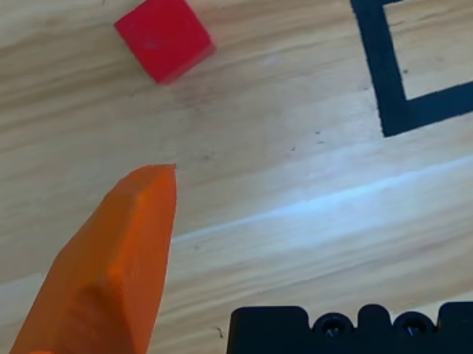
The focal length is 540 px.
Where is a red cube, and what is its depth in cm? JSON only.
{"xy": [162, 30], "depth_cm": 29.3}
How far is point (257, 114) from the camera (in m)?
0.344
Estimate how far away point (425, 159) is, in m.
0.358
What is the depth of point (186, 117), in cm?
33.9
